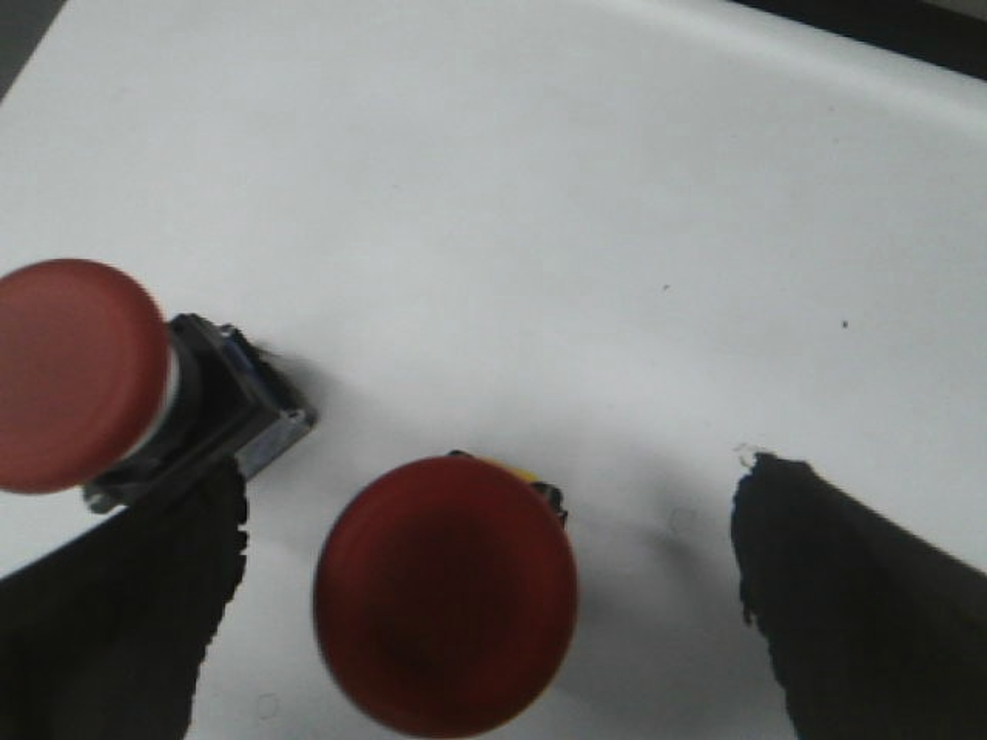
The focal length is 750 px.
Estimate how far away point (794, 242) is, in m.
0.197
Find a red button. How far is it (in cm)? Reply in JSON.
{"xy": [444, 594], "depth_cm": 10.9}
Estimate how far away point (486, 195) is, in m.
0.206
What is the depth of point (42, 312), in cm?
12.4
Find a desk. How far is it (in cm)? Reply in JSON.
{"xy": [540, 201], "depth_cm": 20.5}
